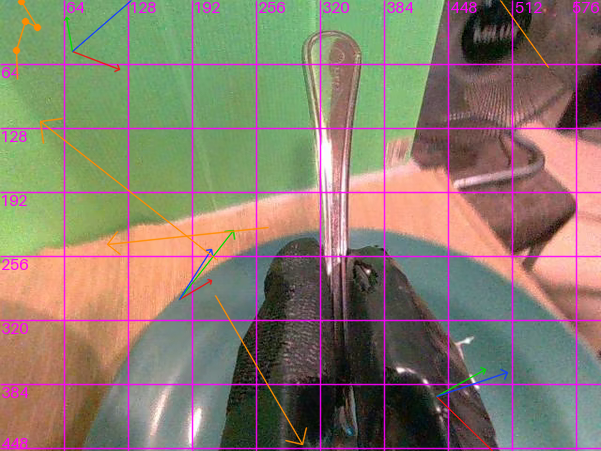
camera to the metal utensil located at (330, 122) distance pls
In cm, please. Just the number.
10.6
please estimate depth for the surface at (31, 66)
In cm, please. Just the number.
19.3
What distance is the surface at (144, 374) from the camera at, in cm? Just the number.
18.9
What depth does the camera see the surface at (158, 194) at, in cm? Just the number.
27.3
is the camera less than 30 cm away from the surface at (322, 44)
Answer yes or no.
Yes.
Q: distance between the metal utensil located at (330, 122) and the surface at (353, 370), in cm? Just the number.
6.5
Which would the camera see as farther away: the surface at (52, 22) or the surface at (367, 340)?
surface at (52, 22)
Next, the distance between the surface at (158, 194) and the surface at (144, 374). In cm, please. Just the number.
13.0
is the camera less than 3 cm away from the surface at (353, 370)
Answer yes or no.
No.
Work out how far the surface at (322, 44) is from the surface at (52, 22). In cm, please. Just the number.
14.9
